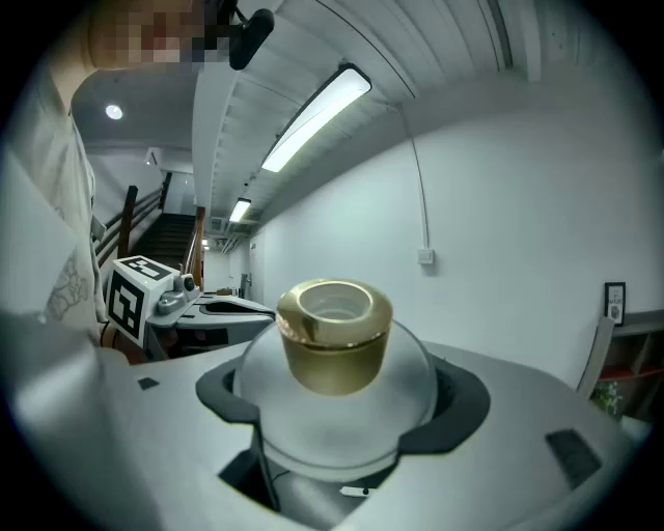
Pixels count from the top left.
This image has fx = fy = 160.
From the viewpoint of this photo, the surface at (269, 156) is 1.113 meters away.
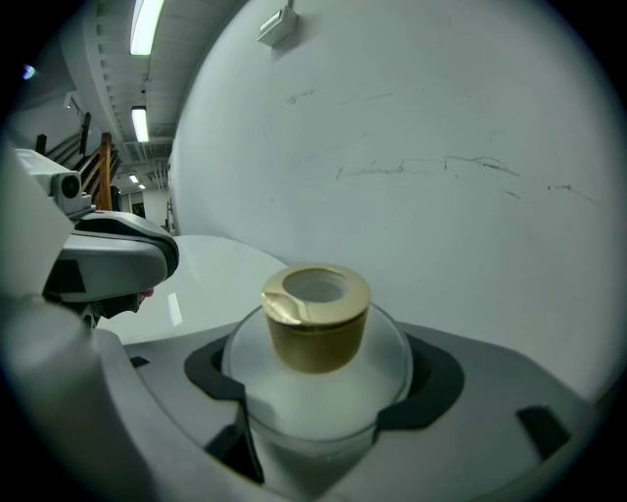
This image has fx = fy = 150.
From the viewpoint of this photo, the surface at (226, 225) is 0.476 meters away.
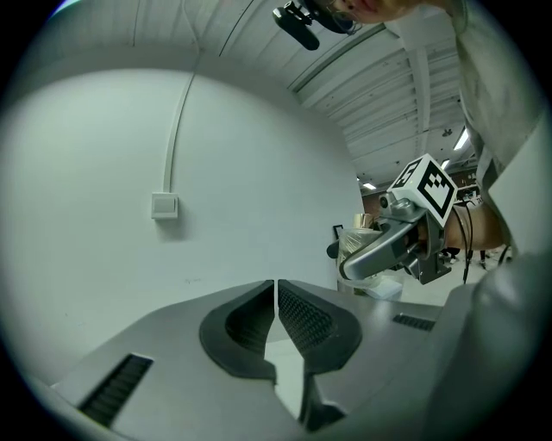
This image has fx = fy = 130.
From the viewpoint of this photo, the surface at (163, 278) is 0.332 meters away.
